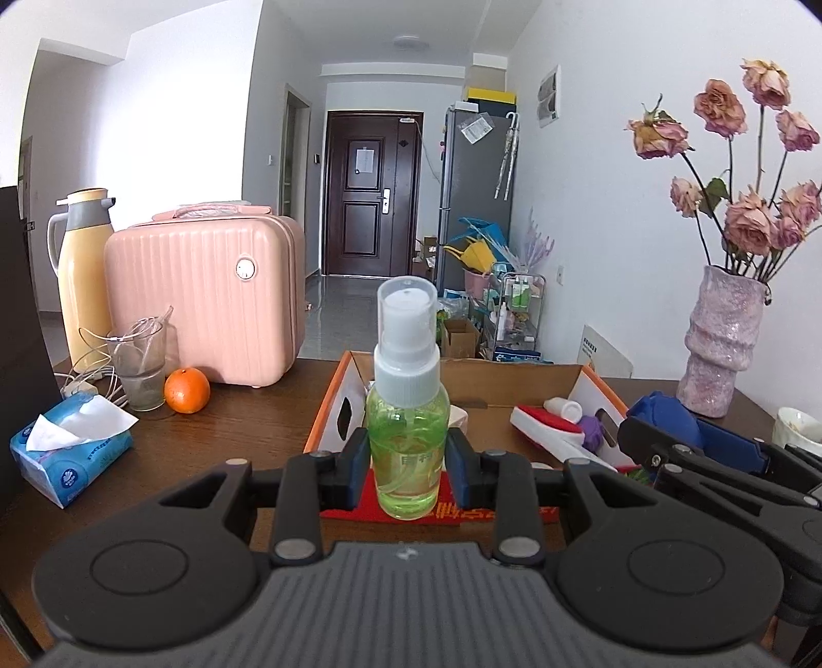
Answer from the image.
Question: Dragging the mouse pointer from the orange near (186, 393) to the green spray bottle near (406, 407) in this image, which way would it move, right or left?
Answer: right

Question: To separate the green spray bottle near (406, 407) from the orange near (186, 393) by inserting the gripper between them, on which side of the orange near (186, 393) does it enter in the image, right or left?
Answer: right

